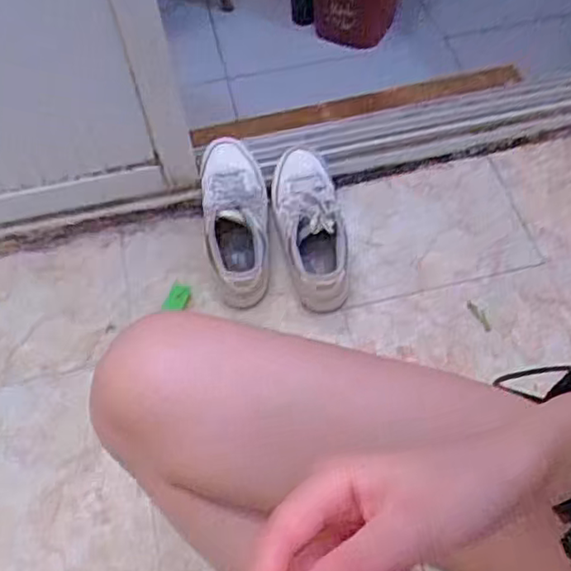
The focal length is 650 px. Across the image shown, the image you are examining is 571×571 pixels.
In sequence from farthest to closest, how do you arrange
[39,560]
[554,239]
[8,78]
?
[554,239] > [8,78] > [39,560]

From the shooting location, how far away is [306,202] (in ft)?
2.879

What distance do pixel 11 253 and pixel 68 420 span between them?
0.967ft

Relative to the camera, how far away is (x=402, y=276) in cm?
94.5

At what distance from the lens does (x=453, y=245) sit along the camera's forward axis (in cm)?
96.8

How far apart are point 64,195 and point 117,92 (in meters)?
0.189

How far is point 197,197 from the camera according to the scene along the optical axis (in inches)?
40.18

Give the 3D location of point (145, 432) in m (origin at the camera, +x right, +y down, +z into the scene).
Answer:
(-0.094, 0.099, 0.434)

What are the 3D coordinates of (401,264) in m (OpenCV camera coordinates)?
(0.169, -0.031, 0.955)

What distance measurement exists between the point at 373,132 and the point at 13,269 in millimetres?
592

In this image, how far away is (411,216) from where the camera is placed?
39.09 inches

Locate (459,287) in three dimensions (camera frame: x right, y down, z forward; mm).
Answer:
(247, 3, 930)

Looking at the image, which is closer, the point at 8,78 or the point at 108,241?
the point at 8,78

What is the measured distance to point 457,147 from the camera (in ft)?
3.444

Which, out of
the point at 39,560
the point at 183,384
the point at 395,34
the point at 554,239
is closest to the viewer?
the point at 183,384

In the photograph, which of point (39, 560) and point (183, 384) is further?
point (39, 560)

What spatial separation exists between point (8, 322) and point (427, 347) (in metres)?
0.593

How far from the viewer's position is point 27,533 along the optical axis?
78.2 cm

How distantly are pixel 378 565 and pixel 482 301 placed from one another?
0.737 meters

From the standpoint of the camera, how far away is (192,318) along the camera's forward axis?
1.511 ft

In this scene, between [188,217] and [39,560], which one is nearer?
[39,560]

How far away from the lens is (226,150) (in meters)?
0.970

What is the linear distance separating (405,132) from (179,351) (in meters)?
0.719
